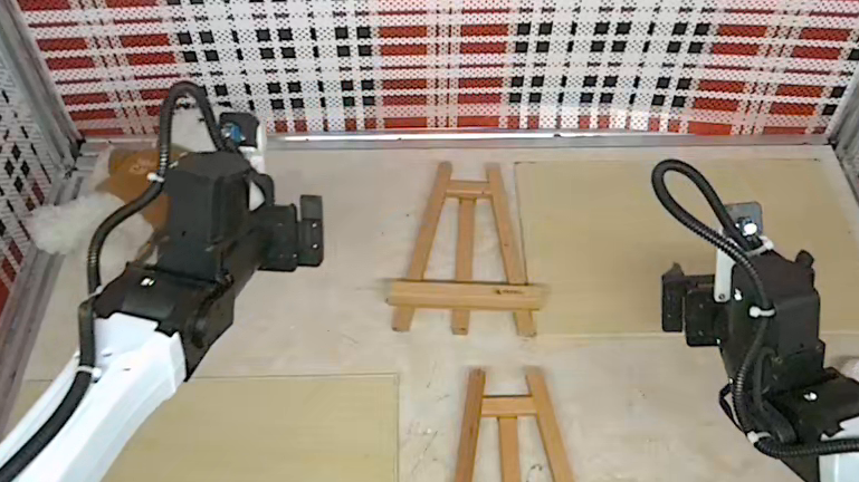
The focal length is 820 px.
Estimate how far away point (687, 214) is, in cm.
63.9
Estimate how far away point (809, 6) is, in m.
1.111
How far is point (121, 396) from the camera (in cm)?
51.6
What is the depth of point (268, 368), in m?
0.992
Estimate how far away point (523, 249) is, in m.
1.110
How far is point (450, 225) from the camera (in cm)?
113.7
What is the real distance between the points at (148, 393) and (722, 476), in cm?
63.8
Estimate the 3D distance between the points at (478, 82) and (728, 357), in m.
0.651
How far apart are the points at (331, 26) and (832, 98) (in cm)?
74.8
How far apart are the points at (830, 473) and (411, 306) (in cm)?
55.7
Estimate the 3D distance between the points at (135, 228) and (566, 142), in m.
0.668
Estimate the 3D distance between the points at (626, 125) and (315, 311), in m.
0.579
